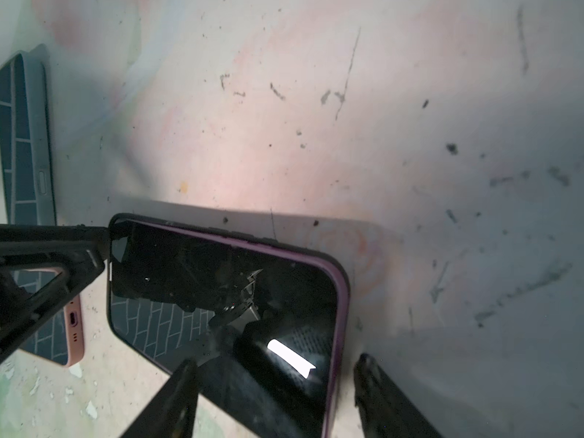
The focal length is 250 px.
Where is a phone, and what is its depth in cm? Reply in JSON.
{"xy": [239, 302], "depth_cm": 11.5}
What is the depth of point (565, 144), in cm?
6.8
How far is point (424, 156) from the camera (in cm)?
8.4
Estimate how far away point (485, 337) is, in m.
0.079
